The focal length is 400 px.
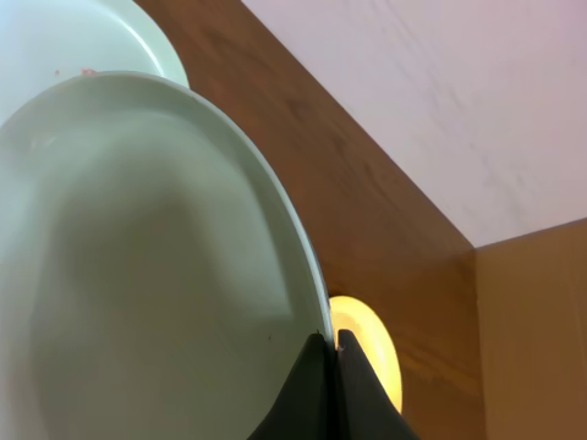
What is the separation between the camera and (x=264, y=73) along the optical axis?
0.537 m

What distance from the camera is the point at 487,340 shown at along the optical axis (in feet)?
2.358

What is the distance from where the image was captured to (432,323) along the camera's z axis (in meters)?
0.632

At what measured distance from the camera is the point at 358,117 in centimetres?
67.2

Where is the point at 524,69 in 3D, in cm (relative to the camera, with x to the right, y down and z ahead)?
(33.3, -21.8, 54.6)

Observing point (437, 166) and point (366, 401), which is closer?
point (366, 401)

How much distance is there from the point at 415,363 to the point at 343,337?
538 millimetres

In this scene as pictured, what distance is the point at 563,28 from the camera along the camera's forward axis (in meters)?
0.496

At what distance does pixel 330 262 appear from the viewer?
0.510 m

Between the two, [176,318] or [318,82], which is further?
[318,82]

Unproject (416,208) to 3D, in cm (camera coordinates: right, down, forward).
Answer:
(23.0, -2.2, 72.7)

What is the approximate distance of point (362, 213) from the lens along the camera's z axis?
595 millimetres

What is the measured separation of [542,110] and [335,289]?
42.9cm

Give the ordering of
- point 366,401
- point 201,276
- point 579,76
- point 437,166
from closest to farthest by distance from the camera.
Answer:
point 366,401 < point 201,276 < point 579,76 < point 437,166

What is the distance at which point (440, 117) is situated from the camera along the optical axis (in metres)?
0.637

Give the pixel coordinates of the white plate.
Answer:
(116, 269)

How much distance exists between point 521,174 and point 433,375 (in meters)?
0.386

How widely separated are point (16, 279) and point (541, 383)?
729 mm
